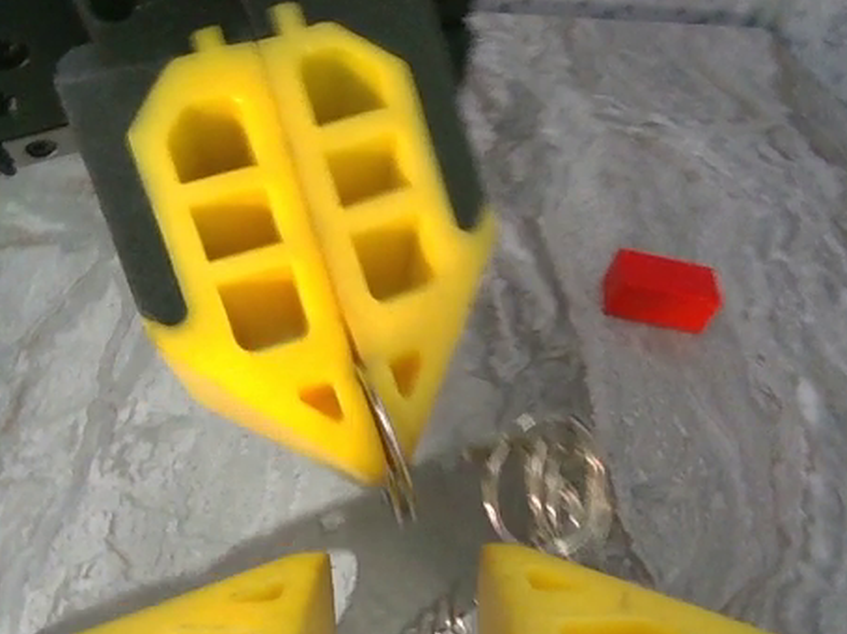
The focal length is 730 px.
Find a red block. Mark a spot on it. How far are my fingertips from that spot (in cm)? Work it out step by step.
Where the fingertips would meet: pixel (408, 584), depth ≈ 9.3 cm
Red block: pixel (655, 289), depth ≈ 41.1 cm
Ahead = object depth - fingertip depth = 41.1 - 9.3 = 31.8 cm
Right of the fingertips ≈ 14.4 cm
Down from the fingertips ≈ -4.6 cm
Straight-line distance = √(ahead² + right² + down²) = √(31.8² + 14.4² + (-4.6)²) = 35.2 cm
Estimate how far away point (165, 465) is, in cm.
32.4
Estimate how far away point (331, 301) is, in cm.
9.9
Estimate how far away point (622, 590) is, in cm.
7.7
